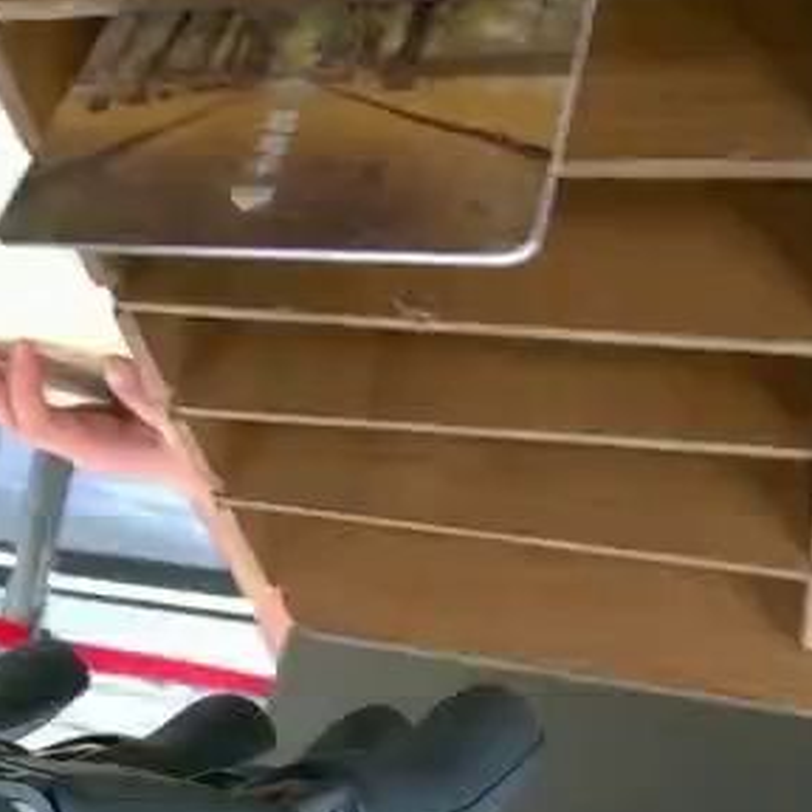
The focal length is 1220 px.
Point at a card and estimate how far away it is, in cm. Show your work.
Position in the image: (308, 131)
Edges: (40, 124), (562, 124)
Apparent size = 562 − 40 = 522 px
Actual size ≈ 5.5 cm
Distance from the camera = focal length × actual size ÷ apparent size = 1220 × 5.5 ÷ 522 = 12.9 cm
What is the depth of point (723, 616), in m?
0.210
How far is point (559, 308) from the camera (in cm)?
16.0
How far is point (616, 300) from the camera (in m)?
0.158
